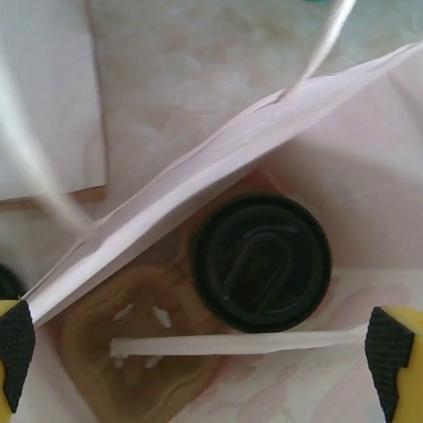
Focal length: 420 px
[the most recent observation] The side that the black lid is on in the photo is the right.
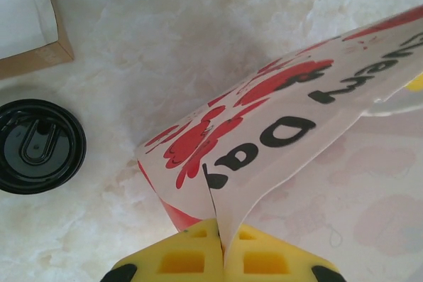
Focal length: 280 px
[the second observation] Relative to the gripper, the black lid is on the left.
